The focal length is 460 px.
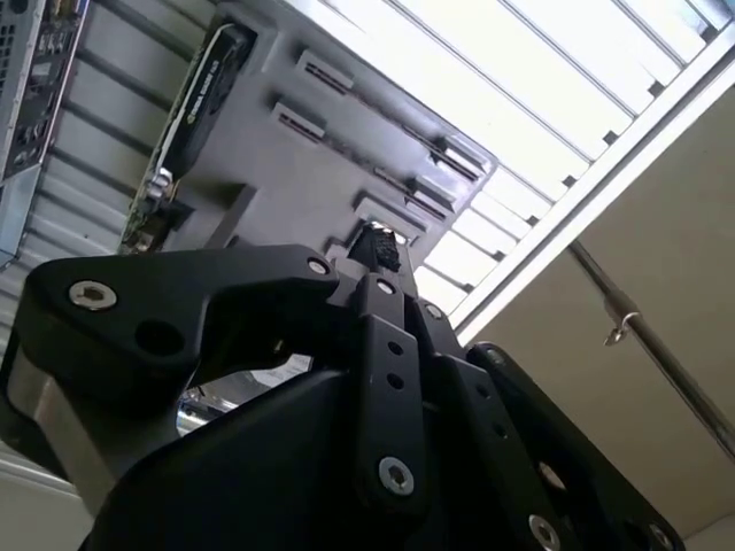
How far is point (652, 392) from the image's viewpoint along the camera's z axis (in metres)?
1.65

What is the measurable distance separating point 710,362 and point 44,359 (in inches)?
77.79

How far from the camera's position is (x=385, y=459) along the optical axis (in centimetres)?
6.5

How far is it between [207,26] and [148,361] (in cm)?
29.5

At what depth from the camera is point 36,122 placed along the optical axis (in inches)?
11.57

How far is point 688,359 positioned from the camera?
156.1 cm

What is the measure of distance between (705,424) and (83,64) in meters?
0.56

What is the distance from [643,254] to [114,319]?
1.53 meters

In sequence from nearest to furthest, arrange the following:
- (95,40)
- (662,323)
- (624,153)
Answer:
1. (95,40)
2. (624,153)
3. (662,323)

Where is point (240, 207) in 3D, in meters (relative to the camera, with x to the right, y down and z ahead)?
(-0.086, -0.046, 0.312)

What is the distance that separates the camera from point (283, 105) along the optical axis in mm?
293

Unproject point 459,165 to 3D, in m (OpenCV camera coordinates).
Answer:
(0.067, -0.078, 0.324)

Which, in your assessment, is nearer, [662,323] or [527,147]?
[527,147]

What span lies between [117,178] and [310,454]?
1.140 feet

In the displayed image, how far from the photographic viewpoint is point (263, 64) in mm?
296

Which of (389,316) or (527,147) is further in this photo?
(527,147)

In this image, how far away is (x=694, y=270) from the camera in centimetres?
136.0

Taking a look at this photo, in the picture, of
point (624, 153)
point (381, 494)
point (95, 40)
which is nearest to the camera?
point (381, 494)

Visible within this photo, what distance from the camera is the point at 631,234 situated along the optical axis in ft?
4.25

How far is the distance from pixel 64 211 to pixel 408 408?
1.261ft

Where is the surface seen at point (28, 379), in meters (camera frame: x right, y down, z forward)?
(-0.052, 0.016, 0.069)

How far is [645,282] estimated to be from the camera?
1386 millimetres

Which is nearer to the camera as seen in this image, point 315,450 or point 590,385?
point 315,450
